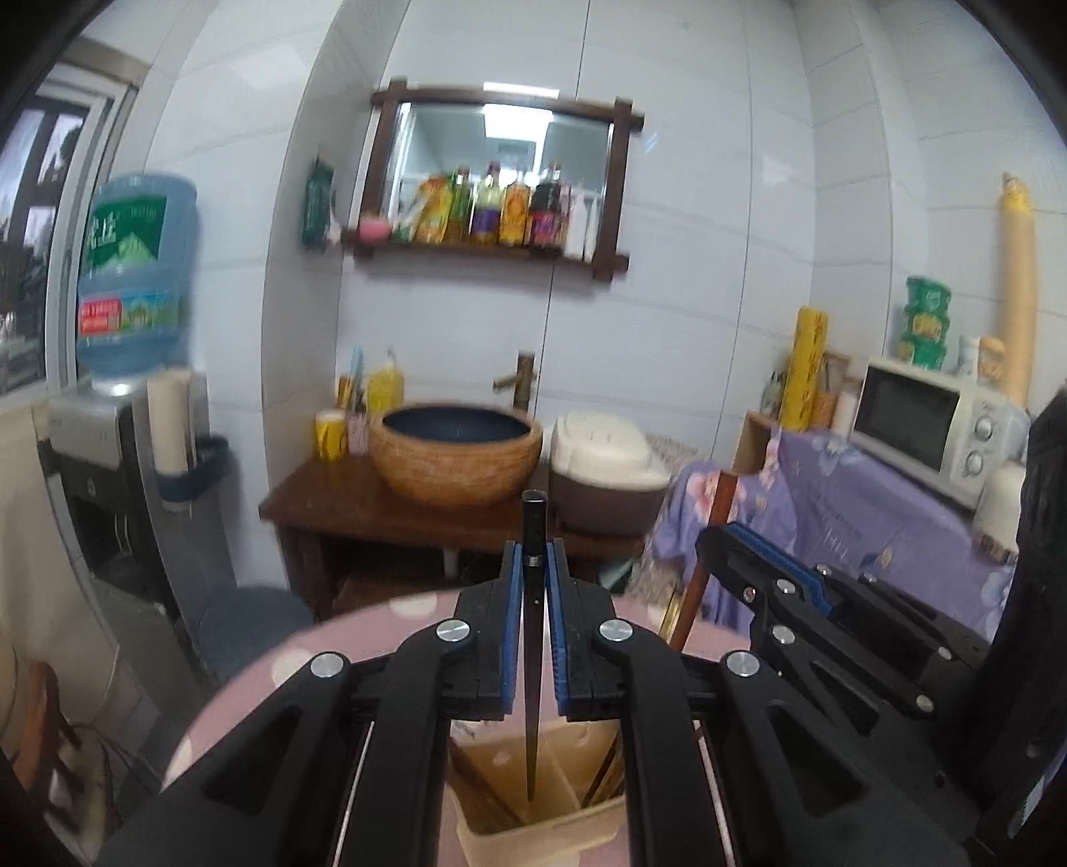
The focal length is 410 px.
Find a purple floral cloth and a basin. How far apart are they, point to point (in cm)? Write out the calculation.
Purple floral cloth: at (824, 501), depth ≈ 82.0 cm
Basin: at (435, 453), depth ≈ 72.7 cm
Difference across the image ≈ 90.4 cm
Depth difference = 82.0 - 72.7 = 9.3 cm
Straight-line distance = sqrt(difference across the image^2 + depth difference^2) = sqrt(90.4^2 + 9.3^2) = 90.9 cm
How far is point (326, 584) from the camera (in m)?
0.787
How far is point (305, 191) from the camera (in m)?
0.662
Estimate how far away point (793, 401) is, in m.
1.006
